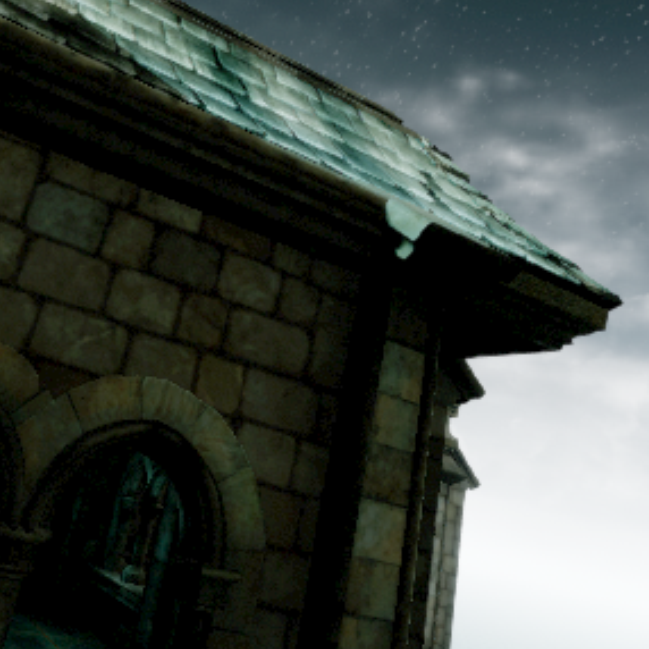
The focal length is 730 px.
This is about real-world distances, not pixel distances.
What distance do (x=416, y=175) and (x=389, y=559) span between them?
9.68 feet

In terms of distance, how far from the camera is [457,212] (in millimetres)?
5630

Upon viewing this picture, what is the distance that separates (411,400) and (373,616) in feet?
3.84

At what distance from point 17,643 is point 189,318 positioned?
840 centimetres

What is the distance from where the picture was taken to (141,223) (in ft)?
12.0

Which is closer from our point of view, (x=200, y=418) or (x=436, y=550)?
(x=200, y=418)

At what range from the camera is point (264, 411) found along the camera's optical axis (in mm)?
4012

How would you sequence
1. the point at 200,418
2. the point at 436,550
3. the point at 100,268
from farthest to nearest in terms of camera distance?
the point at 436,550 → the point at 200,418 → the point at 100,268

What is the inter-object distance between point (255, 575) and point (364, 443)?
0.90m

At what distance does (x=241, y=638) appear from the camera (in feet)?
12.5

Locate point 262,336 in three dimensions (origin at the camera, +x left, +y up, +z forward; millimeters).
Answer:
(363, -53, 4046)

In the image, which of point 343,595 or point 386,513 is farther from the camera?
point 386,513

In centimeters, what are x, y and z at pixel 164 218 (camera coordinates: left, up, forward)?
(86, 57, 375)

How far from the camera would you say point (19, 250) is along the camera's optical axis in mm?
3276

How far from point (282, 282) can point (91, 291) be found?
3.74ft

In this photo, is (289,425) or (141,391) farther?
(289,425)

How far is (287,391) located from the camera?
411 centimetres

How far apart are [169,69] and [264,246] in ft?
4.46

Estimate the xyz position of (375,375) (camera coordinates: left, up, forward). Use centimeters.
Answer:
(-26, -26, 423)

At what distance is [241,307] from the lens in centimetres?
398

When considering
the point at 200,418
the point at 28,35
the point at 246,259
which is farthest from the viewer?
the point at 246,259

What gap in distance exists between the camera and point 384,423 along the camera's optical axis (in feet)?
14.1

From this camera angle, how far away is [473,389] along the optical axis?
7.87m
